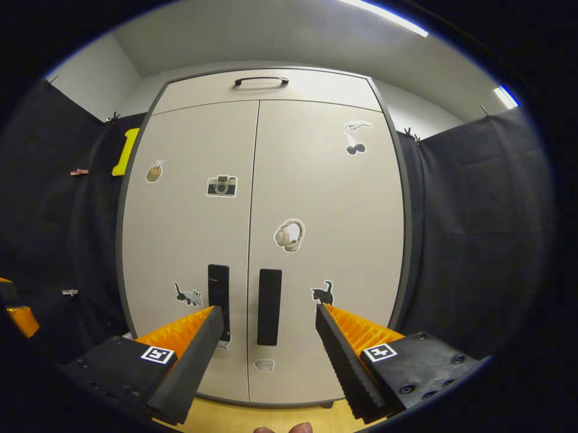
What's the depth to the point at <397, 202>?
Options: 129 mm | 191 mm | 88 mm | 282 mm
282 mm
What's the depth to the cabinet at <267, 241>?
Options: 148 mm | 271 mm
271 mm
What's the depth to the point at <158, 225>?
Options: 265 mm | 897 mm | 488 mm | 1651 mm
265 mm
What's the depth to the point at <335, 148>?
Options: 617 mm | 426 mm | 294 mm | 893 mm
294 mm
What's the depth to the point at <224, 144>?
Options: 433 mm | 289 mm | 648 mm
289 mm
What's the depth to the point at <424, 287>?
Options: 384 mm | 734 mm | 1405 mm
734 mm
